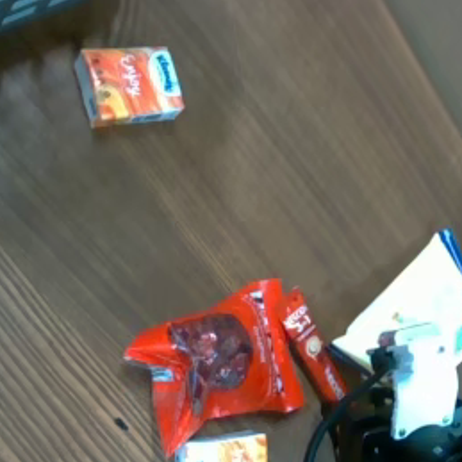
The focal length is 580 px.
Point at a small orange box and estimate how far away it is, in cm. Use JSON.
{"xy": [127, 75], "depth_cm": 43.6}
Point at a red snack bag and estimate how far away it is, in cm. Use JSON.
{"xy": [214, 355], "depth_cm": 42.9}
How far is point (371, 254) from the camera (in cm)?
58.7
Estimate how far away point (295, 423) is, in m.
0.518
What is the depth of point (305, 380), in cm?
52.9
